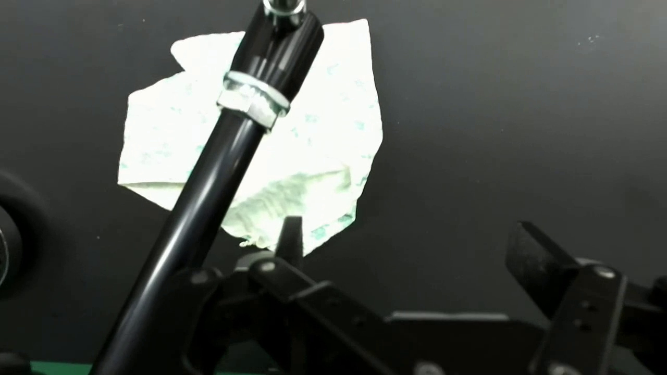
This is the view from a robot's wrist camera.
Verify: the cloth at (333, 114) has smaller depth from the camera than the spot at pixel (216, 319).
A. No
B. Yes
A
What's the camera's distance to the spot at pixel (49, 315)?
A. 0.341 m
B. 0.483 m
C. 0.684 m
A
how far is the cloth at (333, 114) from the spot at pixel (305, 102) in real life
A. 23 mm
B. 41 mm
A
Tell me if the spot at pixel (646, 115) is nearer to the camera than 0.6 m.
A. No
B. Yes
B
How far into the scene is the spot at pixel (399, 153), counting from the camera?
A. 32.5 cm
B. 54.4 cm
A
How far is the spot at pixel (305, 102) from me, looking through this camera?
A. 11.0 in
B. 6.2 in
A
